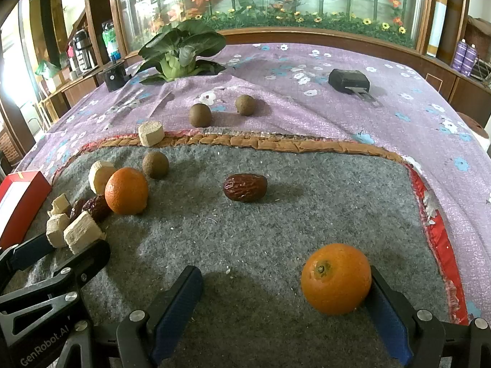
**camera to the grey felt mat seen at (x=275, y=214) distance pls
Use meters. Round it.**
approx. 0.14 m

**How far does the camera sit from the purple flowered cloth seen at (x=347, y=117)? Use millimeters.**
approx. 223 mm

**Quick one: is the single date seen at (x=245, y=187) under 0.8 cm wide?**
no

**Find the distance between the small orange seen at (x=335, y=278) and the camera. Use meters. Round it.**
approx. 0.09 m

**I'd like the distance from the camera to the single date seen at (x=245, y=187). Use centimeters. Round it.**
approx. 14 cm

